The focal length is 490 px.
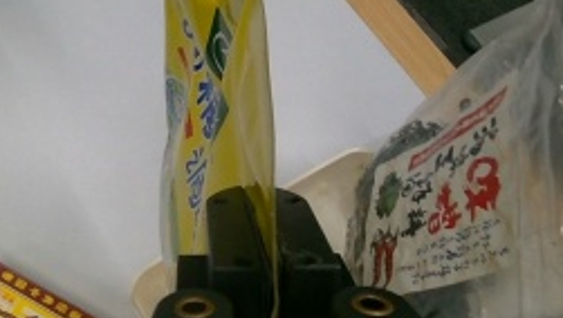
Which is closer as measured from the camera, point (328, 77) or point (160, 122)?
point (160, 122)

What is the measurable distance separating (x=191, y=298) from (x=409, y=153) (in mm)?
274

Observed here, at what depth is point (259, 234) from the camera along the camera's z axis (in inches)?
3.59

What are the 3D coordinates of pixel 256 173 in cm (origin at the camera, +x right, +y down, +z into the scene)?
(-0.5, 0.3, 9.9)

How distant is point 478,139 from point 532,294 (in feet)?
0.277

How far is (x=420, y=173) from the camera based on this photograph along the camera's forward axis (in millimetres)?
298

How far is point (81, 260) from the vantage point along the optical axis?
0.346m

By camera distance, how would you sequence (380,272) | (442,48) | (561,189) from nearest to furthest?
(561,189) < (380,272) < (442,48)

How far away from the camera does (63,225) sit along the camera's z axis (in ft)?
1.158

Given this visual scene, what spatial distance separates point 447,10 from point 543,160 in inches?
60.84

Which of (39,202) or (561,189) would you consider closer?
(561,189)

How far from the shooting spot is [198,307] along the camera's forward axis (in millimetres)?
70

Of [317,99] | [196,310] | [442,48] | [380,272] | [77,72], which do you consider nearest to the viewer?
[196,310]

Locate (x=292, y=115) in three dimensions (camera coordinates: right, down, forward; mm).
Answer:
(9, -40, 458)

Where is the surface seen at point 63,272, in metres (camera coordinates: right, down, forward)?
(-0.161, 0.084, 0.339)

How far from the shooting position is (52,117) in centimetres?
38.6

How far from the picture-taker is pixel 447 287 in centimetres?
23.9

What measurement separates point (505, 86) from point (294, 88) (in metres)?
0.240

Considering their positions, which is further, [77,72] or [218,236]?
[77,72]

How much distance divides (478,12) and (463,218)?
1.588 meters

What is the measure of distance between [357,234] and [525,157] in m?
0.142

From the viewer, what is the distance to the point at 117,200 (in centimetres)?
37.4

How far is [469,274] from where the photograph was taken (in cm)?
22.8
